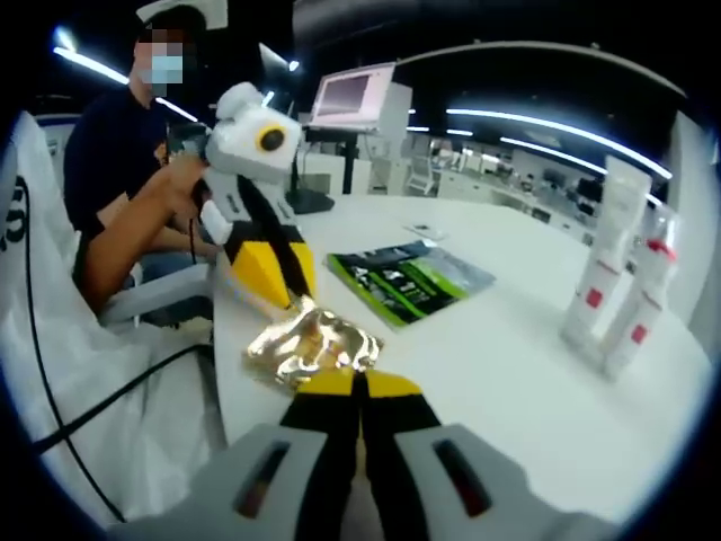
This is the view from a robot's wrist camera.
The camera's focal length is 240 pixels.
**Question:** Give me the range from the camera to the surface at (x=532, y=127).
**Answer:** Measured from the camera, the surface at (x=532, y=127) is 3.22 m away.

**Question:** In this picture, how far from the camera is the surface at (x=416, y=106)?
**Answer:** From where the picture was taken, the surface at (x=416, y=106) is about 4.47 m away.

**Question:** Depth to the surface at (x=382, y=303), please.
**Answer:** Along the camera's viewing axis, the surface at (x=382, y=303) is 0.18 m out.

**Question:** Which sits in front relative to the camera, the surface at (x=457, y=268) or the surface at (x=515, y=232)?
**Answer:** Depth-wise, of the surface at (x=457, y=268) and the surface at (x=515, y=232), the nearer is the surface at (x=457, y=268).

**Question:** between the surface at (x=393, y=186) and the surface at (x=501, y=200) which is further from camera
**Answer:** Comparing how far the surface at (x=393, y=186) and the surface at (x=501, y=200) are from the camera, the farther is the surface at (x=393, y=186).

